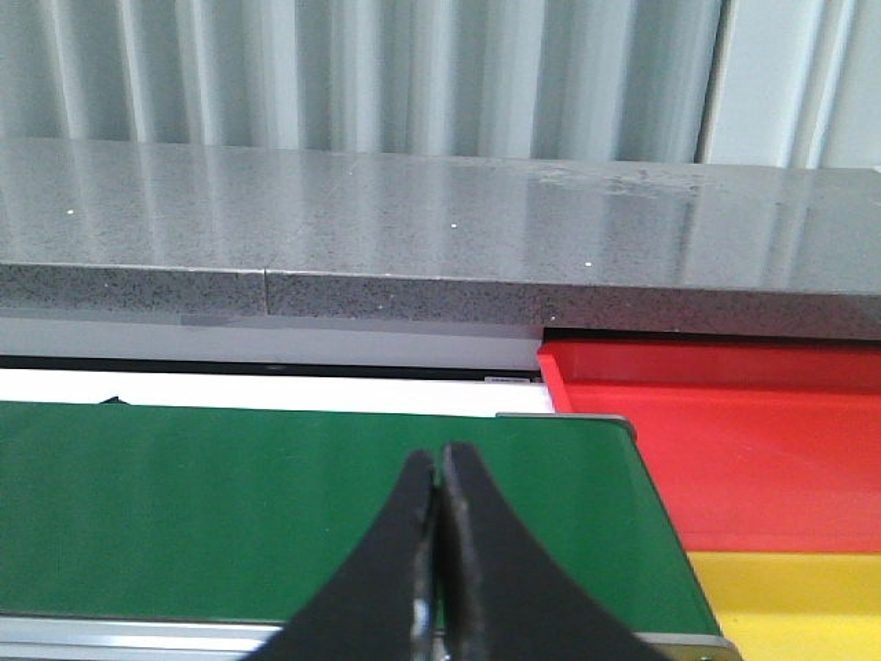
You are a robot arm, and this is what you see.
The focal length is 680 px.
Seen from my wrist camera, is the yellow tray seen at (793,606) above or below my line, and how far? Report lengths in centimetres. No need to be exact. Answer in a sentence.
In the end effector frame, the vertical misalignment between the approach axis and the yellow tray seen at (793,606) is 19 centimetres down.
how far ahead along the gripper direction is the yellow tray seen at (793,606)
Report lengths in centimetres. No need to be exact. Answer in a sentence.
Looking down the gripper's axis, the fingertips are behind the yellow tray seen at (793,606) by 17 centimetres.
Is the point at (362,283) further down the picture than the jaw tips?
No.
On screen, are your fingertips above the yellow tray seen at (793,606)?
Yes.
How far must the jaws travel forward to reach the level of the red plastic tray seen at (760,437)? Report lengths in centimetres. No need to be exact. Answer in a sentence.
The red plastic tray seen at (760,437) lies ahead of the gripper tips, along the gripper axis, by 34 centimetres.
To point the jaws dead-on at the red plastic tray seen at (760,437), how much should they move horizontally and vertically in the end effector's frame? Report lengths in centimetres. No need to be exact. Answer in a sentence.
The sideways and vertical offset from the gripper's axis to the red plastic tray seen at (760,437) is 23 centimetres right and 19 centimetres down.
